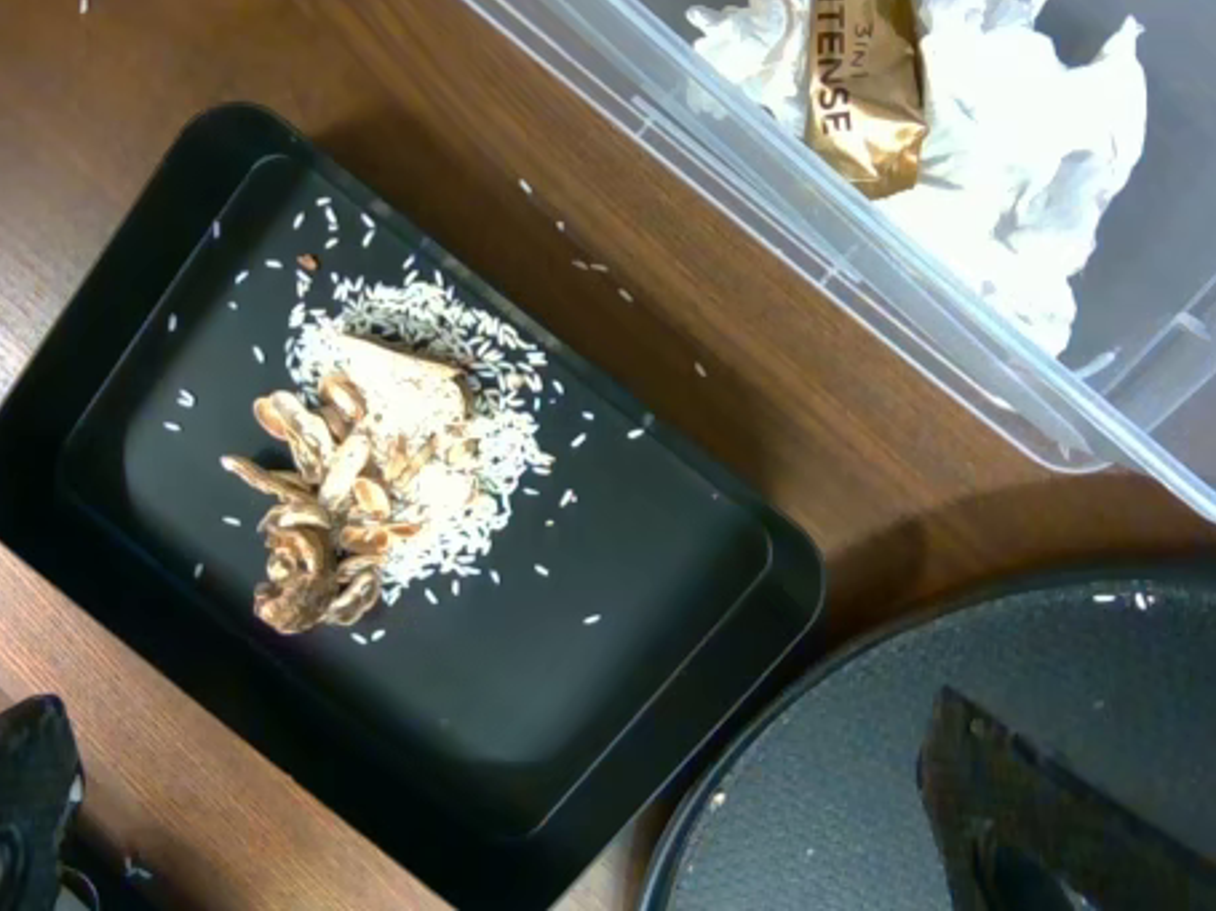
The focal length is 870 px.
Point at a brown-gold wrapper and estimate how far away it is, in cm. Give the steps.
Location: (859, 57)
Edge pixels: (805, 74), (920, 74)
Size in pixels = 920 − 805 = 115 px
True size ≈ 3.7 cm
Distance = focal length × true size ÷ size in pixels = 870 × 3.7 ÷ 115 = 28.0 cm
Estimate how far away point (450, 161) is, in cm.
32.4
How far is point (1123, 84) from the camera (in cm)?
27.8
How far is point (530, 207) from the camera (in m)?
0.323
